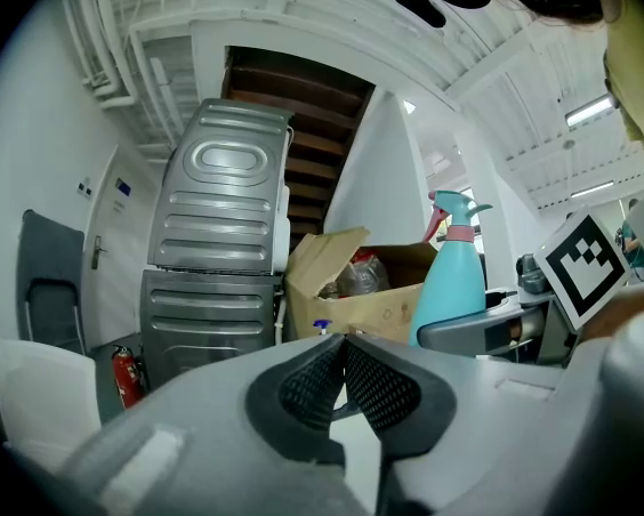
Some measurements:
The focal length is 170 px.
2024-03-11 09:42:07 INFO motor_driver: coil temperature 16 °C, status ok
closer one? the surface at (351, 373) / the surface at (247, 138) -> The surface at (351, 373).
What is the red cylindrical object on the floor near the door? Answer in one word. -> Extinguisher
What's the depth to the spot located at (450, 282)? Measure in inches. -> 5 inches.
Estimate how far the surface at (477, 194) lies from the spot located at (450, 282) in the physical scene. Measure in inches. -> 68 inches.
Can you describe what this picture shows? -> A gripper reaches over a grey table with an open box and a blue spray bottle on it, in a white room with stacked metal appliances, a door and wooden stairs behind.
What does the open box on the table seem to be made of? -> Brown cardboard
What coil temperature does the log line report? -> The log line reports a coil temperature of 16 °C.
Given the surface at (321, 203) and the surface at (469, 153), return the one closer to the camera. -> The surface at (469, 153).
